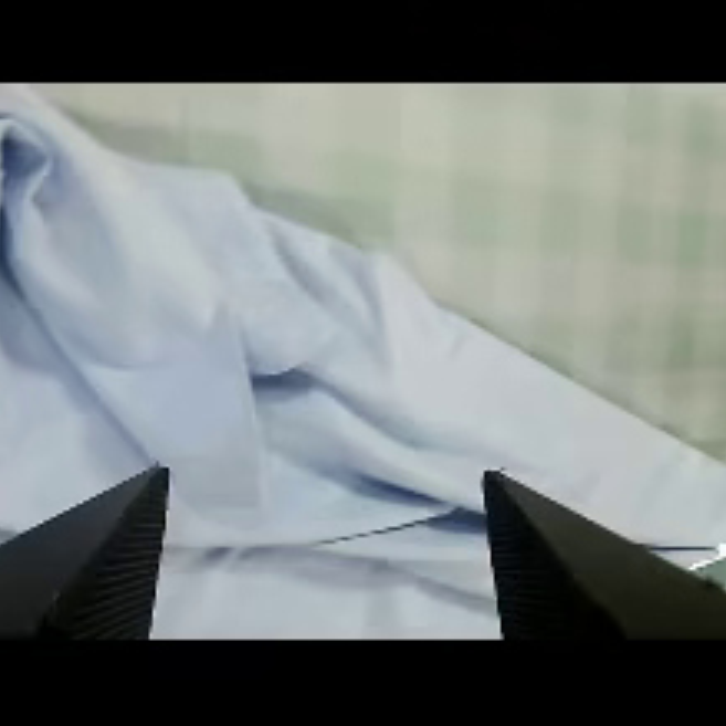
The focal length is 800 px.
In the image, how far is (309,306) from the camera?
14.32 inches

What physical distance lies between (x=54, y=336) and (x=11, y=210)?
4.7 cm

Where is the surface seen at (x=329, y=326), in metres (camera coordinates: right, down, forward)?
(-0.016, -0.017, 0.372)

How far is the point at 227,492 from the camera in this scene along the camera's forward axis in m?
0.35

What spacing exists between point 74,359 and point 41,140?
0.262 feet

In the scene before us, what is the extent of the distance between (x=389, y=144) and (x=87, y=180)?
5.89 inches

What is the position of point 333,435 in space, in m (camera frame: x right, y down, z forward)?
(-0.014, 0.035, 0.383)

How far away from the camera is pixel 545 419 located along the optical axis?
486mm

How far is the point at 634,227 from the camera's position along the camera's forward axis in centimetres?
52.0

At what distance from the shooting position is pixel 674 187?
1.795 feet

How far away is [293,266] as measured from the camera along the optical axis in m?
0.35

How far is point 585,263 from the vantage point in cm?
49.2

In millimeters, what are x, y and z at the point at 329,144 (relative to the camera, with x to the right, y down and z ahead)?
(-15, -99, 359)

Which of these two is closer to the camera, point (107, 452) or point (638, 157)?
point (107, 452)

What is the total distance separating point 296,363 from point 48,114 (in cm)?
14.6

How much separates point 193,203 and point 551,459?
0.28m

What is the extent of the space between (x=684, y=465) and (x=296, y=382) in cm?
35.0

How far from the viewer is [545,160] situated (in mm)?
456

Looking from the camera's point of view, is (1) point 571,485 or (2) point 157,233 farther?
(1) point 571,485

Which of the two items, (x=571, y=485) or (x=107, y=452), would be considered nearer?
(x=107, y=452)

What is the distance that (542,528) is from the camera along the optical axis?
9.7 cm
